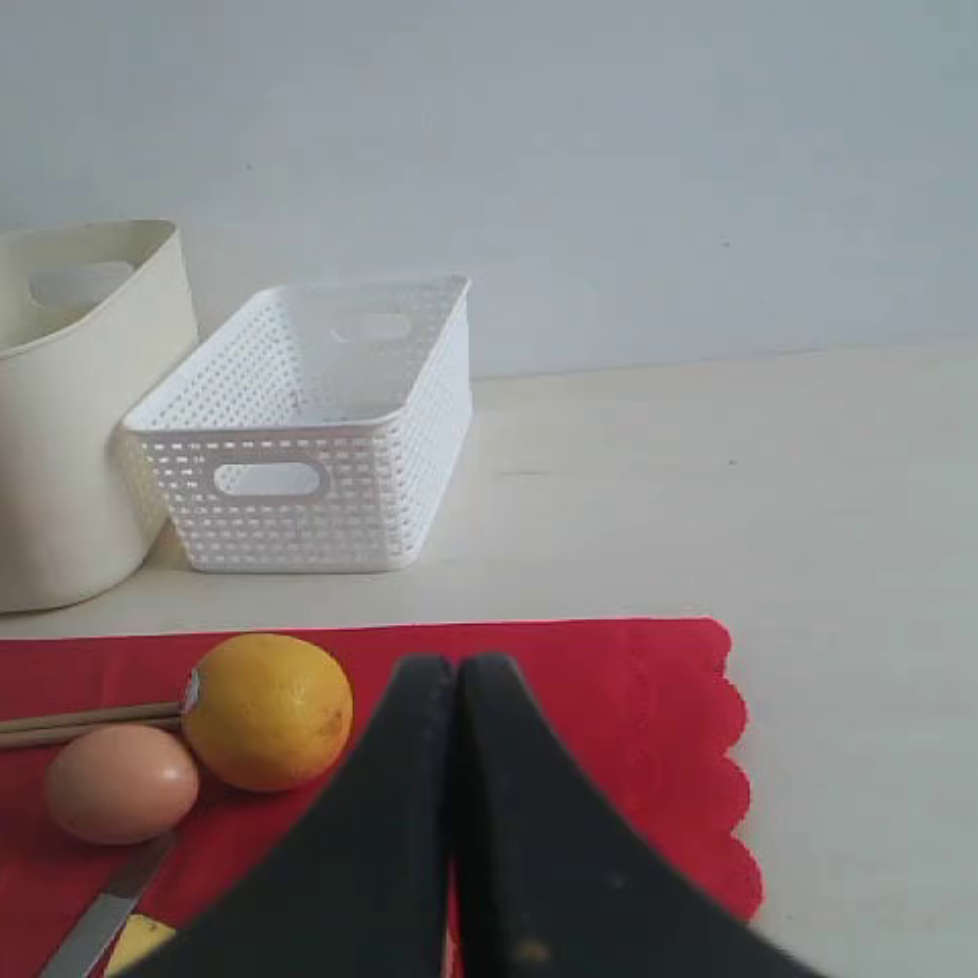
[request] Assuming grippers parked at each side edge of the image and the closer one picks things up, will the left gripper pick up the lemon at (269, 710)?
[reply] yes
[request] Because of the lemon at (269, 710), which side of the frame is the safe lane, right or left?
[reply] right
